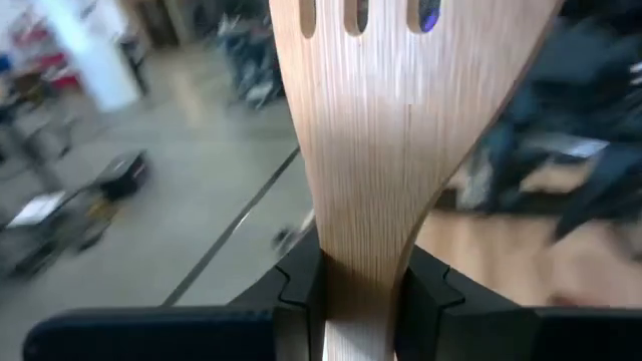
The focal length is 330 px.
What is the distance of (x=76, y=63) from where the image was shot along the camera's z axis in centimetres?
436.2

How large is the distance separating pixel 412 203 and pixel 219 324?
43mm

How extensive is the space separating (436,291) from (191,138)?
13.370ft

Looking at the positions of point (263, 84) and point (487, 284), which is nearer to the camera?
point (487, 284)

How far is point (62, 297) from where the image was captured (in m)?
1.94

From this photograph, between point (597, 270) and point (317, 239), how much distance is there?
0.58 meters

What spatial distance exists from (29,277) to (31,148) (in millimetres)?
1111

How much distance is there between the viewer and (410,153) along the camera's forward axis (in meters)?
0.06

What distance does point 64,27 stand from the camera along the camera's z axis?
13.450 ft

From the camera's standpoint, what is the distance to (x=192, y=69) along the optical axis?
5.58 meters

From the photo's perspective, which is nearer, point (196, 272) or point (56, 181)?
point (196, 272)

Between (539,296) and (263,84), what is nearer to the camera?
(539,296)

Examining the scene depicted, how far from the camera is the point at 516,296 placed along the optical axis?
1.565ft

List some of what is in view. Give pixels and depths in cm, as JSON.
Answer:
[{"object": "slotted wooden spatula", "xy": [401, 131], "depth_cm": 6.0}]

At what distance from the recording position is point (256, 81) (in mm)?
4062

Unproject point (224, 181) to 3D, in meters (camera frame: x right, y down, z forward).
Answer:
(-0.865, -0.021, 2.818)

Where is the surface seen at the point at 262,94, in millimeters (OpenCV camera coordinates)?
(-782, -1128, 4126)

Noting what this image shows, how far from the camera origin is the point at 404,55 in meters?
0.06
